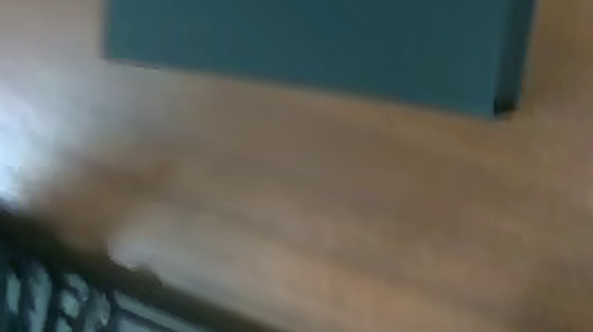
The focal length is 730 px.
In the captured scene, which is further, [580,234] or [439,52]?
[580,234]

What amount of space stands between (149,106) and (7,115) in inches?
4.53

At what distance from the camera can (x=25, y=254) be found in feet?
1.629

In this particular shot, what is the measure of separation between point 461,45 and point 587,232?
137mm

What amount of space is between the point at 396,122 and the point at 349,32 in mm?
96

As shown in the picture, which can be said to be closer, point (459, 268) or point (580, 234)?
point (580, 234)

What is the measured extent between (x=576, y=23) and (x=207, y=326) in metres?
0.282

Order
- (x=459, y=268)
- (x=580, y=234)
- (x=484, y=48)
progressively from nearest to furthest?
(x=484, y=48)
(x=580, y=234)
(x=459, y=268)

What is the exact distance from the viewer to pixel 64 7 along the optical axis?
0.493 metres

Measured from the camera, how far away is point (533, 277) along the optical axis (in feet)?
1.266

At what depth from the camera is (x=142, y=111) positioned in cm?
47.7

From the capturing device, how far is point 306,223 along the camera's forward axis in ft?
1.439

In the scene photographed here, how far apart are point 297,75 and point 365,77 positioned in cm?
3.3

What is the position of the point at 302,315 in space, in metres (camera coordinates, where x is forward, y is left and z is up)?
(0.447, -0.005, -0.091)

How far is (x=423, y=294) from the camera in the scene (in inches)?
16.26

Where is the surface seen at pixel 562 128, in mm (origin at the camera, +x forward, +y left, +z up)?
(372, -141, 19)

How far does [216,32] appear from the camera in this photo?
13.94 inches

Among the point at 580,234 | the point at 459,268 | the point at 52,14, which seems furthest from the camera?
the point at 52,14

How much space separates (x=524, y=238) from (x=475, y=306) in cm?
4.8

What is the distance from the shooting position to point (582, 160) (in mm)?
369

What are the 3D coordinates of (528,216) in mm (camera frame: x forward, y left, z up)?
(384, -126, -27)

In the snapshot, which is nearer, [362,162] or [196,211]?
[362,162]

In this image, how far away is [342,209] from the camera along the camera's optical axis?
42.8cm
